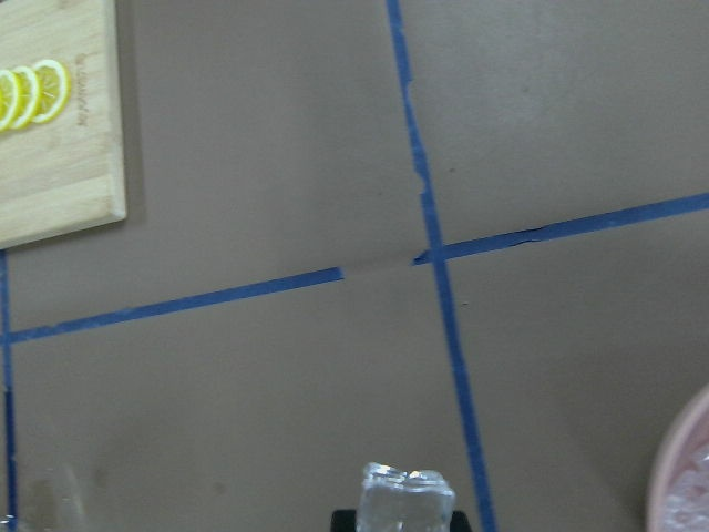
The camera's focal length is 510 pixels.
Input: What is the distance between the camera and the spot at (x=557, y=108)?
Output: Maybe 35.0cm.
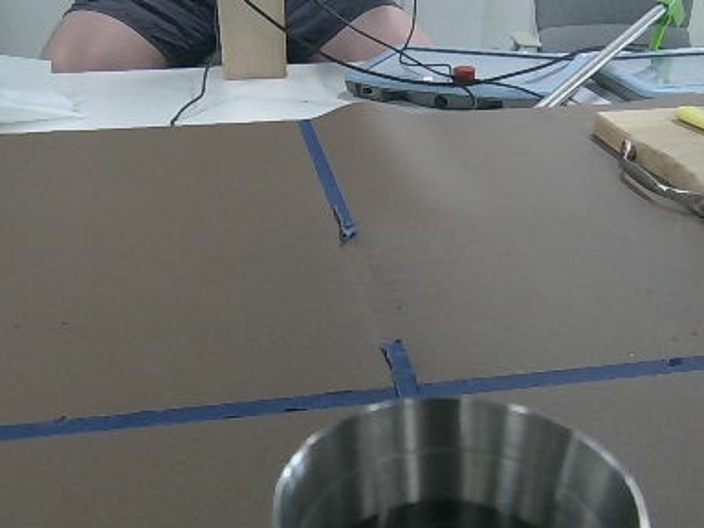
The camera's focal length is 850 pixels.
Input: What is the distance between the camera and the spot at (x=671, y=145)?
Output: Maybe 57.0cm.
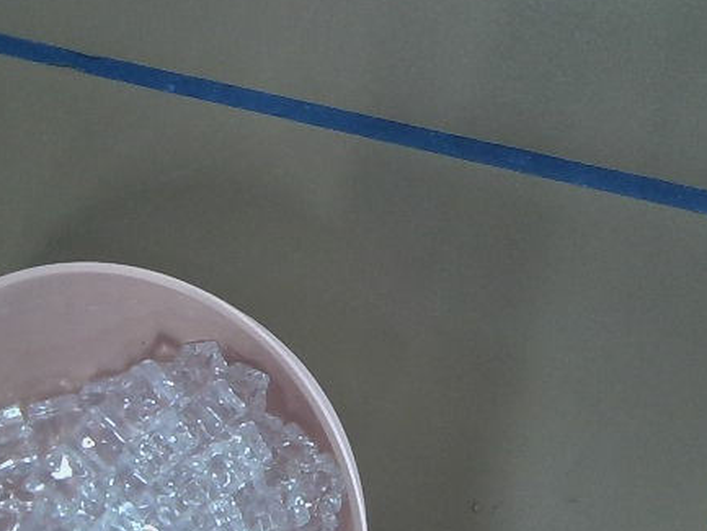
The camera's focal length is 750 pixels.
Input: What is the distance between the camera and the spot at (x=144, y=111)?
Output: Maybe 36.9cm.
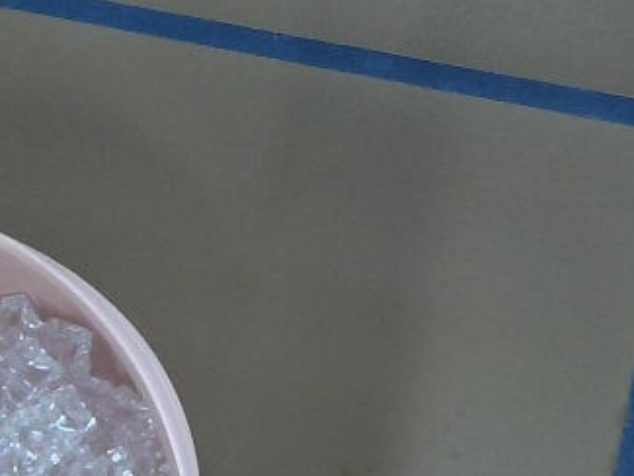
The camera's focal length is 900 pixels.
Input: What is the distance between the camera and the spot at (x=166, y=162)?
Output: Maybe 35.0cm.
